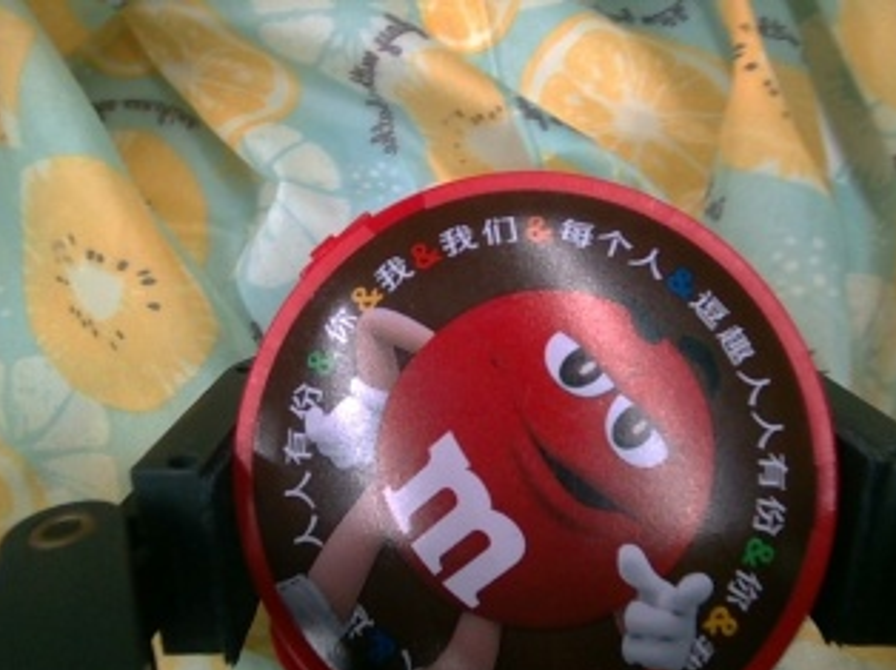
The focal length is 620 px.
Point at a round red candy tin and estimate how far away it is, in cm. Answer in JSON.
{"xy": [537, 486], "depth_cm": 5.7}
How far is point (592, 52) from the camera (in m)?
0.134
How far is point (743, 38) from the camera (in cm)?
11.3
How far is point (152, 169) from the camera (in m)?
0.144
